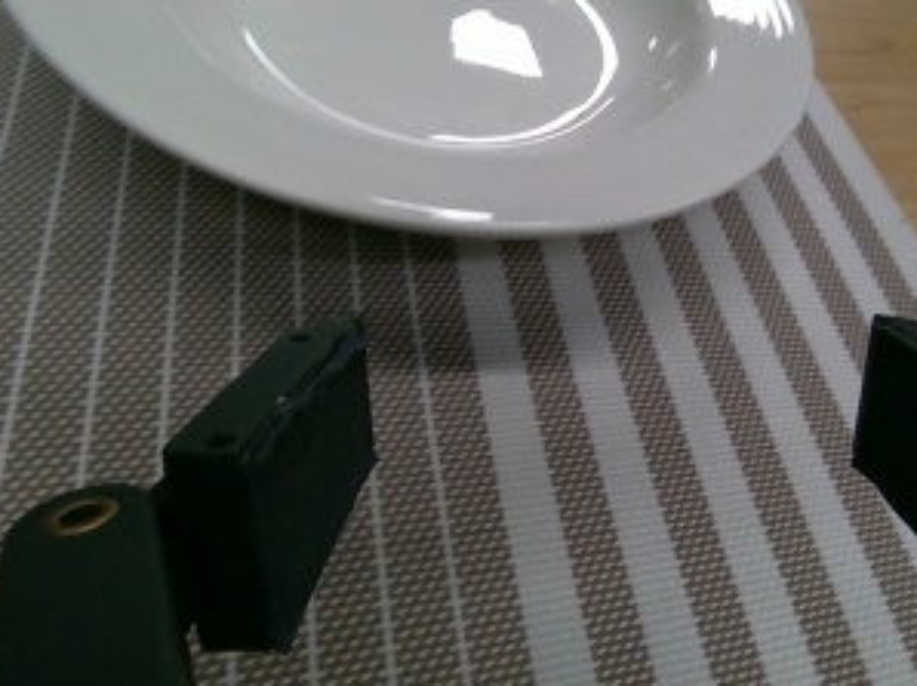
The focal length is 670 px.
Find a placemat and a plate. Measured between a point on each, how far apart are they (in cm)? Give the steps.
Placemat: pixel (616, 527), depth ≈ 14.1 cm
Plate: pixel (496, 93), depth ≈ 20.1 cm
Offset across the image ≈ 11.6 cm
Depth offset = 20.1 - 14.1 = 6.0 cm
Total distance = √(offset across the image² + depth offset²) = √(11.6² + 6.0²) = 13.1 cm
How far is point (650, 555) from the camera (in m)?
0.139
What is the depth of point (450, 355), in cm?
15.4
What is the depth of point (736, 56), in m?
0.185
